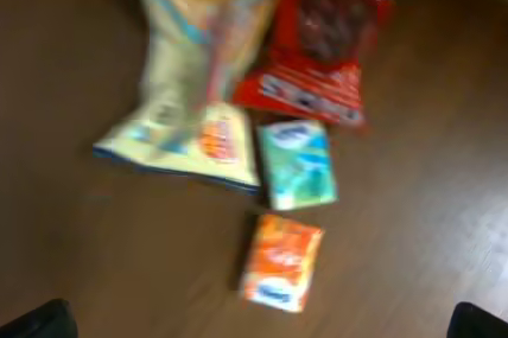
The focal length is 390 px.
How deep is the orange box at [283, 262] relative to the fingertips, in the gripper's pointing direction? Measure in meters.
0.201 meters
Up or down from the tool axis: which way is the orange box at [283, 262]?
down
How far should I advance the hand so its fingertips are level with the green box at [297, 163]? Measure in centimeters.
23.9 centimeters
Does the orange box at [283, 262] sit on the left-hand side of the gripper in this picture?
no
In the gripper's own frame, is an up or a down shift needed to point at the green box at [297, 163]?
down
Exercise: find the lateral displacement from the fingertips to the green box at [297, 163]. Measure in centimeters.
right by 3.1 centimeters
